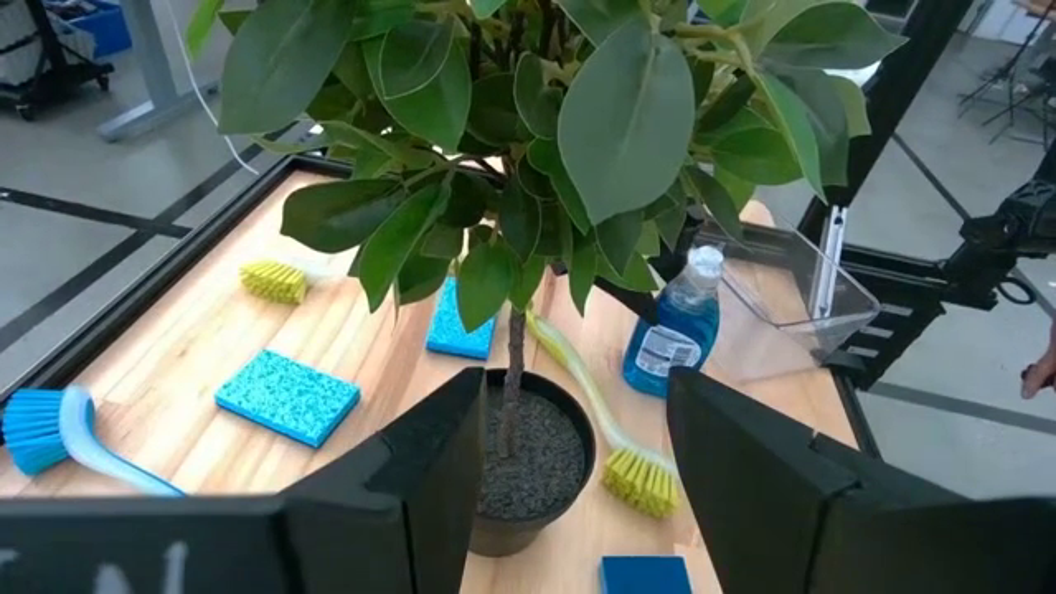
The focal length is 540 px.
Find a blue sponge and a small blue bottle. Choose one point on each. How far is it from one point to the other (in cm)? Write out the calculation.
Blue sponge: pixel (287, 396), depth ≈ 45.8 cm
Small blue bottle: pixel (669, 345), depth ≈ 49.7 cm
Offset in the image plane ≈ 34.0 cm
Depth offset = 49.7 − 45.8 = 3.9 cm
Distance = √(offset in the image plane² + depth offset²) = √(34.0² + 3.9²) = 34.2 cm
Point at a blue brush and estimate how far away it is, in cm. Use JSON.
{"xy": [50, 414], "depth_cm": 39.8}
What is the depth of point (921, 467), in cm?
158.5
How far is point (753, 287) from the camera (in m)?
0.703
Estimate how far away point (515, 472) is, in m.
0.360
